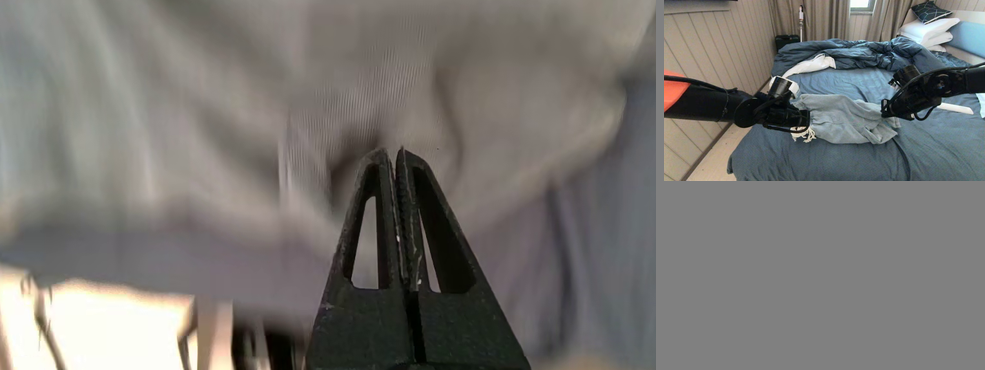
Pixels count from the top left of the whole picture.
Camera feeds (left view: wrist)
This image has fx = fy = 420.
Input: Estimate the camera's range to the spot at pixel [263, 125]. I need it in centimetres. Format: JSON
Output: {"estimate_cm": 22.9}
Input: depth from camera for the spot at pixel [550, 213]
I need it in centimetres. Format: JSON
Output: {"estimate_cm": 22.3}
Input: From the camera, how far is the spot at pixel [500, 181]? I need it in centimetres. Format: JSON
Output: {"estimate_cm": 21.7}
Input: Work out how far the spot at pixel [490, 107] is from the camera's viewpoint. I need it in centimetres. Format: JSON
Output: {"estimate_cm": 20.0}
Input: How far off is the spot at pixel [535, 211] from whoever took this picture? I need it in centimetres. Format: JSON
Output: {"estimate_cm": 22.5}
Input: what is distance of the spot at pixel [266, 52] to the camera
I need it in centimetres. Format: JSON
Output: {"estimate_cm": 21.2}
